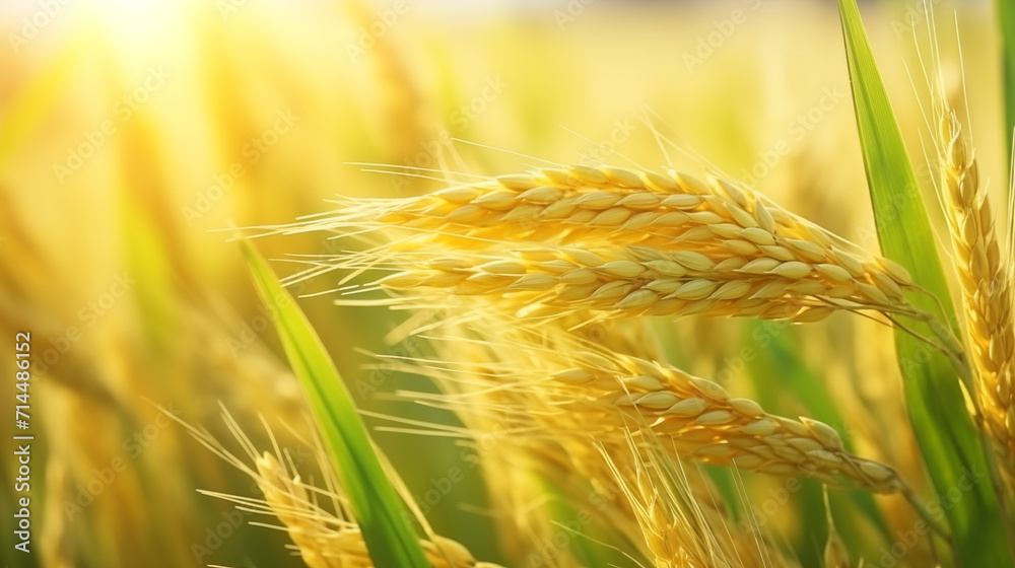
Give an estimate of the overall length of the yellow wheat husk @ (613, 246). Use centimetres. Number only. Answer: 12
